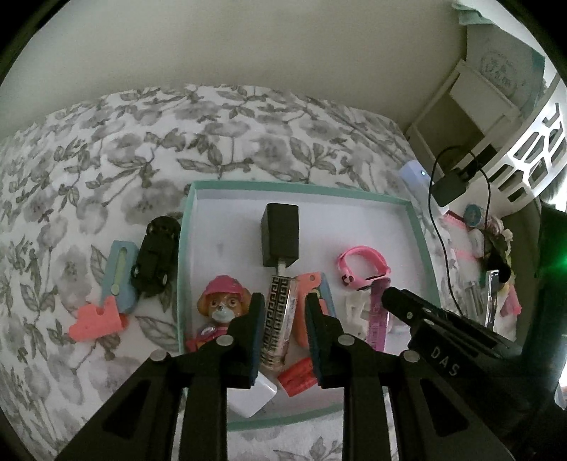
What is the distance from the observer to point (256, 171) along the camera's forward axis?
0.847ft

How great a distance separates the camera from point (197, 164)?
241 mm

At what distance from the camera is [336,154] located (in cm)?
30.5

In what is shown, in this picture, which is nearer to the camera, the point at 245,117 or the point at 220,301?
the point at 220,301

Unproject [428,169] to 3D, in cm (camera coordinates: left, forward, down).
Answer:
(-36.4, 43.2, -18.6)

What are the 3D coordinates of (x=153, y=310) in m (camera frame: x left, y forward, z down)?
(0.121, 0.171, 0.063)

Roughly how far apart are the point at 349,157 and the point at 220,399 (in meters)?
0.342

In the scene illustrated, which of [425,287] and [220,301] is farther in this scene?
[425,287]

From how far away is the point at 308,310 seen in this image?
0.345 feet

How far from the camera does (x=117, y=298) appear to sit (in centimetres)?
15.0

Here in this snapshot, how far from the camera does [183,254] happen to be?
0.572 ft

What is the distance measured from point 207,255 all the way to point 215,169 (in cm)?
10.9

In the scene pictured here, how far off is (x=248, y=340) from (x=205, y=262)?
0.445ft

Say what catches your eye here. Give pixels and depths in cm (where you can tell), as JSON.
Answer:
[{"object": "black toy car", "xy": [156, 255], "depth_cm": 17.0}, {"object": "black block", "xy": [280, 234], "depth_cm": 18.8}, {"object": "pink watch band", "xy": [361, 262]}, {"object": "teal-rimmed white tray", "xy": [298, 190], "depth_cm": 23.8}]

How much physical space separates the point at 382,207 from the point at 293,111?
0.742 feet

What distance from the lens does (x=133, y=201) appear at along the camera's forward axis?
0.671 feet

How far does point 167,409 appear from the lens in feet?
0.157

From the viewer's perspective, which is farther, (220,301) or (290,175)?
(290,175)
